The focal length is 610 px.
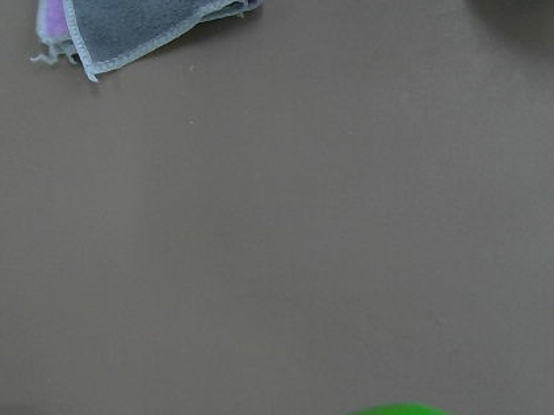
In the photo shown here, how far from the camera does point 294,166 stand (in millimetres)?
310

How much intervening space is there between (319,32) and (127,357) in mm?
195

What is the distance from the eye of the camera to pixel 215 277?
1.009ft

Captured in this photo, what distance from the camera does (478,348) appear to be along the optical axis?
272 millimetres

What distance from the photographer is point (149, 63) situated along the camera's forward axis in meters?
0.341

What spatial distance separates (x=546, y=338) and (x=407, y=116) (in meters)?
0.123

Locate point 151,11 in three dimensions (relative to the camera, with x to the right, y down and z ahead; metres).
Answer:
(-0.069, -0.108, 0.337)

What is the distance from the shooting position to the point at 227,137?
321 millimetres

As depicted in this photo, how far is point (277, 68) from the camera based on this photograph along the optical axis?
0.322 m

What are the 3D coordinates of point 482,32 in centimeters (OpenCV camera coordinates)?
(10.3, -8.8, 30.0)

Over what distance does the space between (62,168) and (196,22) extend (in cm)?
10.8

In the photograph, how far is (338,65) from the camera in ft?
1.033

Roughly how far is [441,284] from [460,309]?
14 millimetres

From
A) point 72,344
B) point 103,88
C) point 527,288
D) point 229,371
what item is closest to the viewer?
point 527,288

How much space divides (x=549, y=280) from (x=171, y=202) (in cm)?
19.0

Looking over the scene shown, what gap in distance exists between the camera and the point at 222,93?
1.073 ft

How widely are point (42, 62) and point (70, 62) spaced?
0.058 feet

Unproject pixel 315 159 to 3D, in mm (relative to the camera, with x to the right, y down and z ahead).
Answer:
(20, -24, 308)

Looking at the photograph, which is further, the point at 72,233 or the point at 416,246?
the point at 72,233

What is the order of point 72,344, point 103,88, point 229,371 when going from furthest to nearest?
point 103,88 > point 72,344 > point 229,371

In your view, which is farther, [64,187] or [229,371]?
[64,187]

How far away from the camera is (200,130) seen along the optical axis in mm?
326
